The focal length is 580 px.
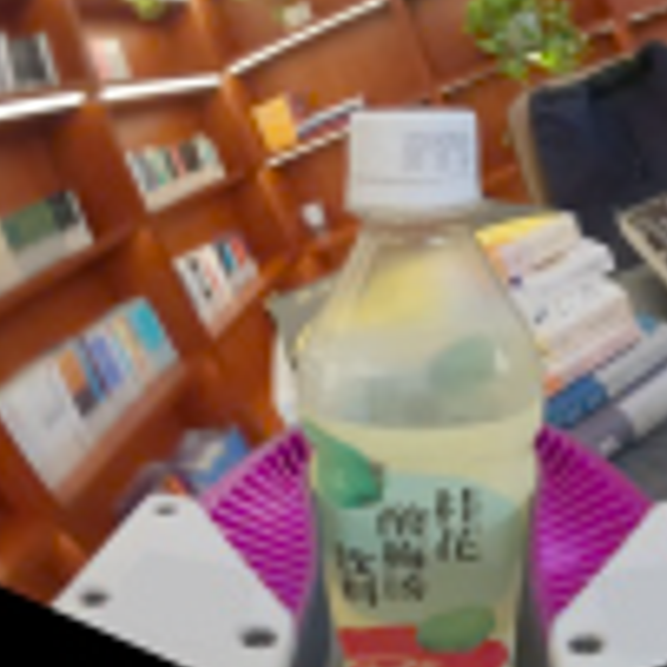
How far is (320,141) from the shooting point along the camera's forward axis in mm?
2356

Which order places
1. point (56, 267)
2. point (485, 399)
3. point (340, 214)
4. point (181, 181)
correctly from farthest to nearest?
1. point (340, 214)
2. point (181, 181)
3. point (56, 267)
4. point (485, 399)

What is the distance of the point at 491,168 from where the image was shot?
2182 mm

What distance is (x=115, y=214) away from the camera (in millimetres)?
1661

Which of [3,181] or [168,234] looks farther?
[168,234]

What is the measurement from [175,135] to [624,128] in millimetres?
1853

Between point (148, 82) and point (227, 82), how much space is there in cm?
55.8

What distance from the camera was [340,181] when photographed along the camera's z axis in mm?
2477

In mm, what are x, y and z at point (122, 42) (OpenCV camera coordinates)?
(-875, -1066, 1950)

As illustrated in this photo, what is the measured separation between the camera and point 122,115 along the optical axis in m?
1.909

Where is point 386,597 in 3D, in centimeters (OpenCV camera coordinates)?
(0.9, 5.8, 11.4)

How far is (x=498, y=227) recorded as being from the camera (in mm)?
350

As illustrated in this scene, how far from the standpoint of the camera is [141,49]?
6.759ft

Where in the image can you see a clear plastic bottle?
(419, 458)

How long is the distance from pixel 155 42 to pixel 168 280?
1149mm

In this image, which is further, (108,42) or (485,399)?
(108,42)

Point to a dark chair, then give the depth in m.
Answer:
(630, 128), 0.793 m

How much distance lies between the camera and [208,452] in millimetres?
1831

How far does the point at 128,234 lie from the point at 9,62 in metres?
0.629
